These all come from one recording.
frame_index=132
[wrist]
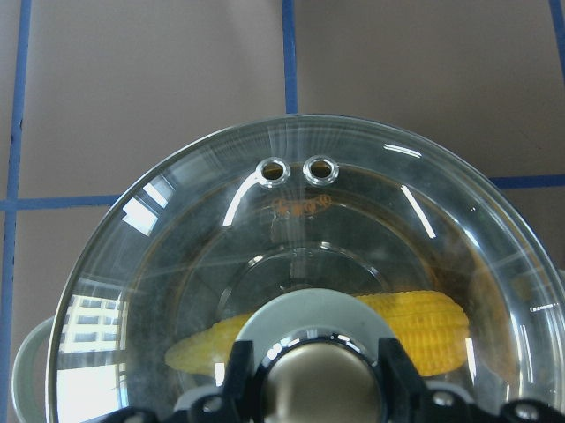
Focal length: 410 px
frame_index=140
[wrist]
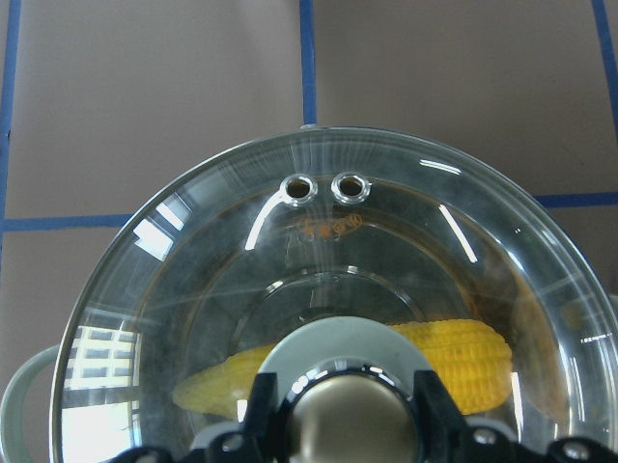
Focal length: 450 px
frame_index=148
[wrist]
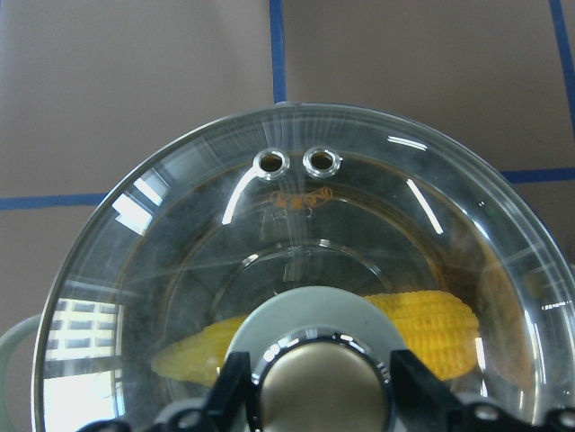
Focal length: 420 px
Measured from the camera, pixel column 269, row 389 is 129 mm away.
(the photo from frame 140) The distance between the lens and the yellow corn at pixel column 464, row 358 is 210 mm.
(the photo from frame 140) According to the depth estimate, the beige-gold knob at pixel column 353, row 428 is 130 mm from the camera.
